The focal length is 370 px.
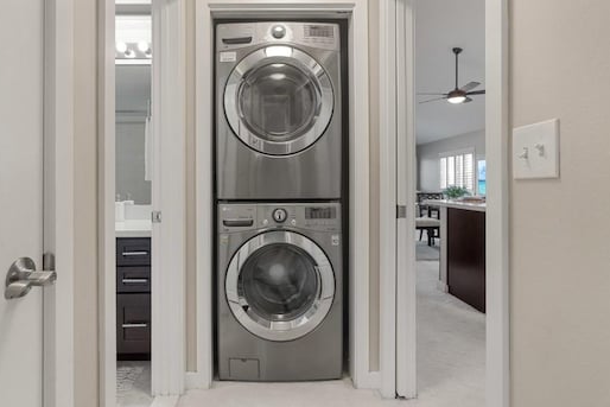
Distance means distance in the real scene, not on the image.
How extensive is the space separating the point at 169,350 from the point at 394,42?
192 cm

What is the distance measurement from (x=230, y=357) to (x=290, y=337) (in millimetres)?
348

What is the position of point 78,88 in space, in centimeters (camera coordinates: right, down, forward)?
(-55, -28, 84)

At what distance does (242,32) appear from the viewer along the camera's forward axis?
76.4 inches

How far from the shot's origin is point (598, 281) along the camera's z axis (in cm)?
73

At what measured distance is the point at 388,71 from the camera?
186 centimetres

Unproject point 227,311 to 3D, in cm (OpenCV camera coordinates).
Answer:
(-43, 59, 201)

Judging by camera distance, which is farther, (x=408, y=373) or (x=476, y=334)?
(x=476, y=334)

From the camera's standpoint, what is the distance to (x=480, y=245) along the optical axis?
3.26 m

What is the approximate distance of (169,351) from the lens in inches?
72.0

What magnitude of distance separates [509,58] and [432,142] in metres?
11.2

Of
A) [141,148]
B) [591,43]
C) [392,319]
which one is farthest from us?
[141,148]

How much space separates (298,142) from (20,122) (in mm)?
1441

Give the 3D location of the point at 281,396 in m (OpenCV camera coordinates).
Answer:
(-0.13, 0.99, 1.93)

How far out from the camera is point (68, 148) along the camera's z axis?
30.6 inches

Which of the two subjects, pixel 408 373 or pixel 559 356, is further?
pixel 408 373

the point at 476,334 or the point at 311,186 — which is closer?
the point at 311,186

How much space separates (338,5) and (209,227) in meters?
1.36

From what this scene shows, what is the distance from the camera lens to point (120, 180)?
2.53 m

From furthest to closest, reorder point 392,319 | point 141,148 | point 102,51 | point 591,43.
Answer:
point 141,148 → point 392,319 → point 102,51 → point 591,43

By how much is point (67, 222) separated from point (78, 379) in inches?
15.5

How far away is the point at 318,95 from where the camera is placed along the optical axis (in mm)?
2016

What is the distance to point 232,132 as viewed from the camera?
1956 millimetres
